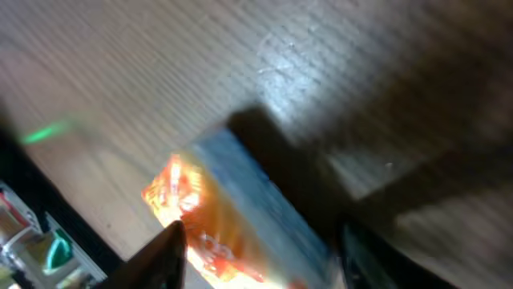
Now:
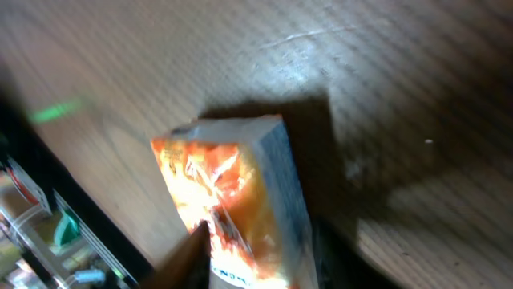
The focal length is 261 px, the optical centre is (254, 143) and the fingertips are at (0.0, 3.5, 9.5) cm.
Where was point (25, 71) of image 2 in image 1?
[14, 95]
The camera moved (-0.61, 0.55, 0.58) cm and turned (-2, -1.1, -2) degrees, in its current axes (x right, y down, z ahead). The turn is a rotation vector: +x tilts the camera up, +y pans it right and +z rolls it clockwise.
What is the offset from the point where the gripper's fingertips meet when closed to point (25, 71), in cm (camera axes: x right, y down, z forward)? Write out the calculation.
Same point in image 1: (14, 95)
Lens distortion: small
Corrected for the turn = (14, 95) rotated by (2, 1.1, 2) degrees = (23, 78)
Shift in y = 78 - 71 = 7 px, too small to triangulate
Estimated depth ≈ 22.1 cm
Right of the camera ≈ -19.6 cm
Down from the camera ≈ -6.1 cm
Offset = (right, down, depth) - fingertips = (-19.6, -6.1, 22.1) - (0.0, 3.5, 9.5) = (-19.6, -9.6, 12.6) cm
Between the fingers? no
